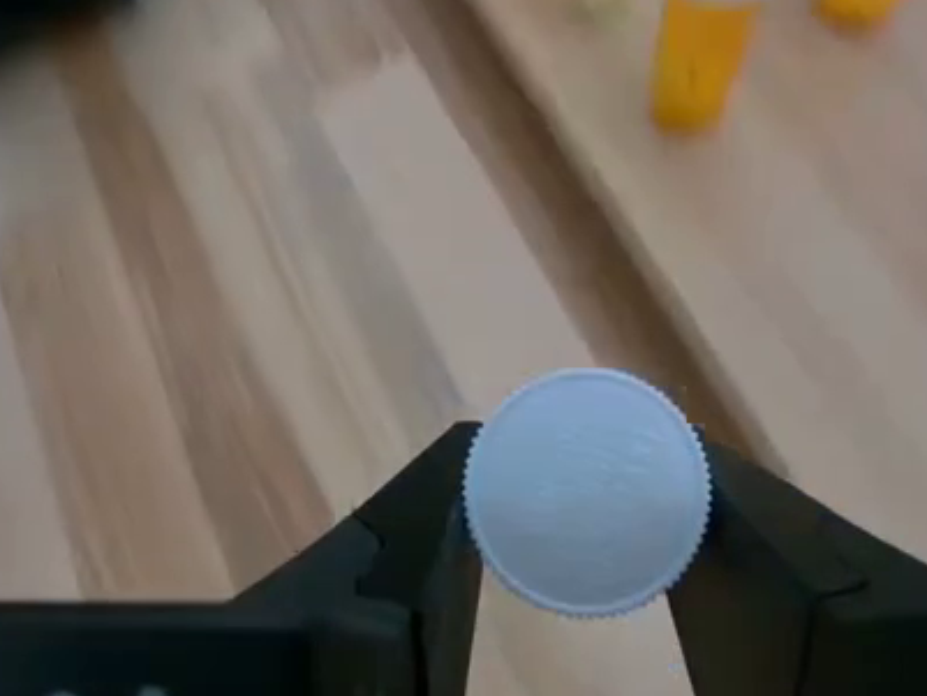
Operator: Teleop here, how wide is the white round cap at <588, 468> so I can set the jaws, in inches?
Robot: 1.0 inches.
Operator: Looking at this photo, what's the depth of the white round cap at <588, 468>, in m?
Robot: 0.079 metres.
